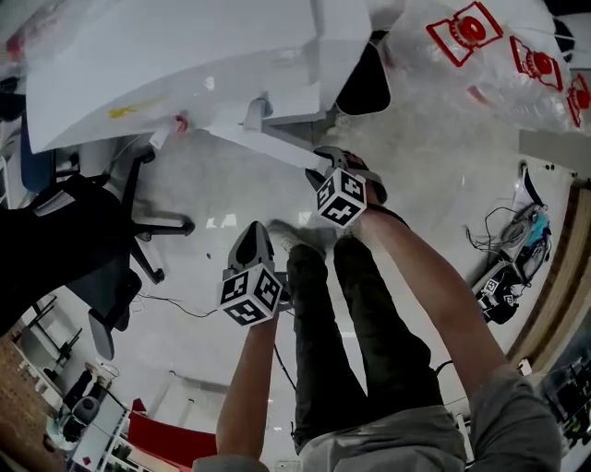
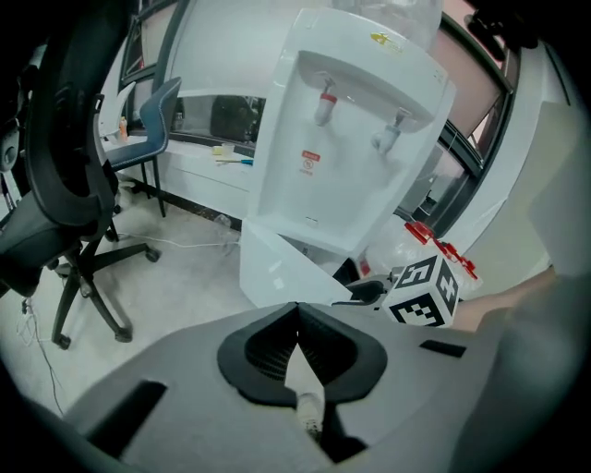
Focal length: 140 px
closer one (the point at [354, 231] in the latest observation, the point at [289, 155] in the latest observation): The point at [289, 155] in the latest observation.
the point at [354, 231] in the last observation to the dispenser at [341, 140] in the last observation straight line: 20 centimetres.
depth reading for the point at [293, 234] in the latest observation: 32 centimetres.
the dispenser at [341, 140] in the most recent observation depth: 22 centimetres.
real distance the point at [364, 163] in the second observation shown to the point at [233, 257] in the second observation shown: 69 centimetres.
